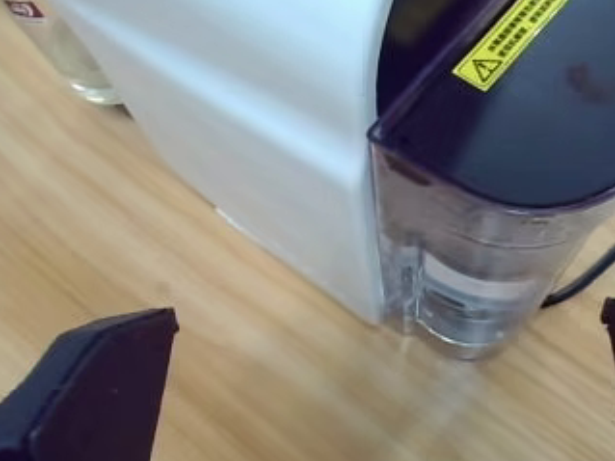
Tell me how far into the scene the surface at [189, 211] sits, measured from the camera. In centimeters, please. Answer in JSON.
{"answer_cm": 37.0}
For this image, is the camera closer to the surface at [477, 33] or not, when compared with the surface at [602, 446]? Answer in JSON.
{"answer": true}
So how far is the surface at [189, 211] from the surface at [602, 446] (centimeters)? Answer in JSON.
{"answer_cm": 27.3}
